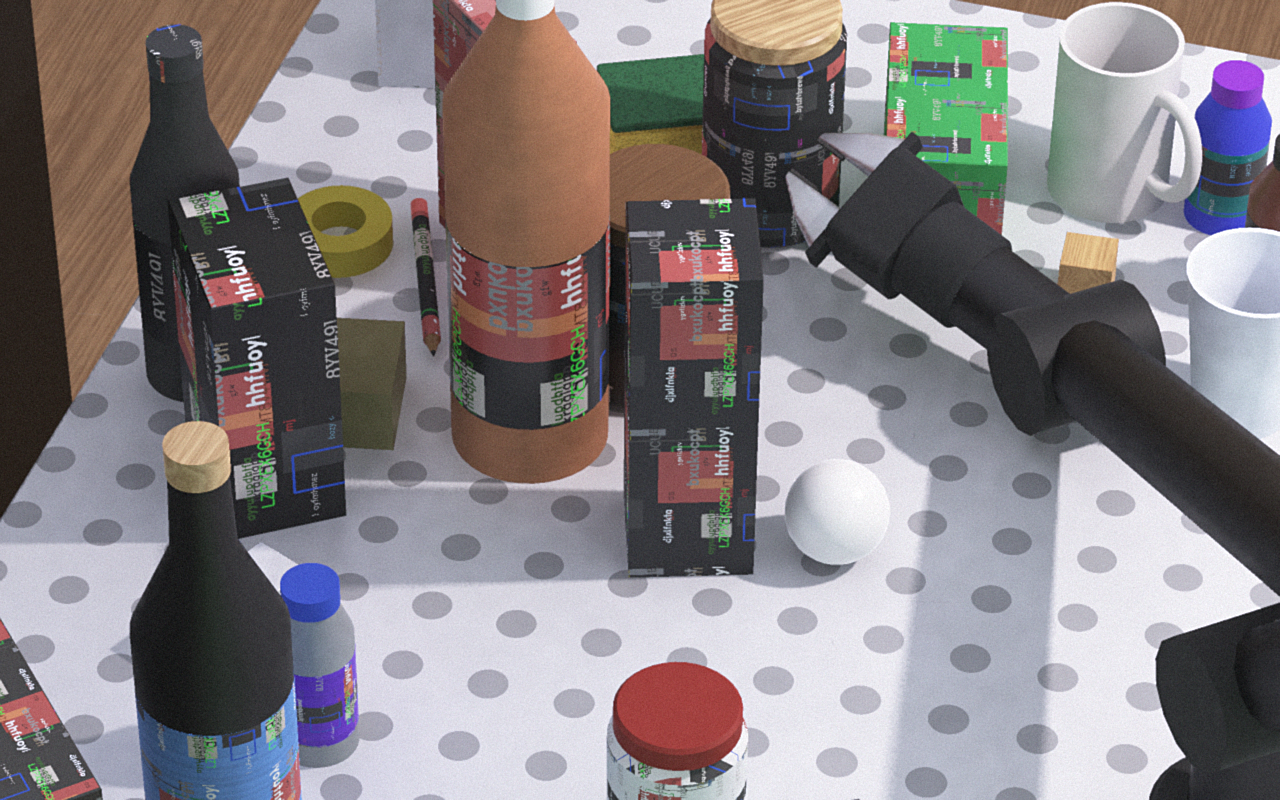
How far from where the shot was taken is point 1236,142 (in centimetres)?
253.1

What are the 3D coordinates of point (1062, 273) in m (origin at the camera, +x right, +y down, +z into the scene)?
(0.243, -0.073, 2.513)

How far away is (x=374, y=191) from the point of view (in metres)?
2.604

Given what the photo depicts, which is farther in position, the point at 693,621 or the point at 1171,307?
the point at 1171,307

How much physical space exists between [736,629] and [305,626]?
10.17 inches

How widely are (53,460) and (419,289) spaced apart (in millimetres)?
243

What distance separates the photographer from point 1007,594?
234.6 cm

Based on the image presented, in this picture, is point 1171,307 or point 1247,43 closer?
point 1171,307

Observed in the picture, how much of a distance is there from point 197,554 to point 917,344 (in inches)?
24.51

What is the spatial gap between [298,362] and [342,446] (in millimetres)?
69

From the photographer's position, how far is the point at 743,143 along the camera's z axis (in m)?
2.513

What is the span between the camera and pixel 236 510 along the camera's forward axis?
2359mm

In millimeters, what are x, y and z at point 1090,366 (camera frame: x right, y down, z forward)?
(241, -18, 2330)

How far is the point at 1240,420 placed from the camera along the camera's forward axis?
243.0cm

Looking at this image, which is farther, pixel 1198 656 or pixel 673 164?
pixel 673 164

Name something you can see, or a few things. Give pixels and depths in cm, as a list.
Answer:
- bottle (322, 665): 219.8 cm
- jar (774, 102): 248.8 cm

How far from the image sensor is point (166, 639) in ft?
6.653

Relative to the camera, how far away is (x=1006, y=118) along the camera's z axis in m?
2.535
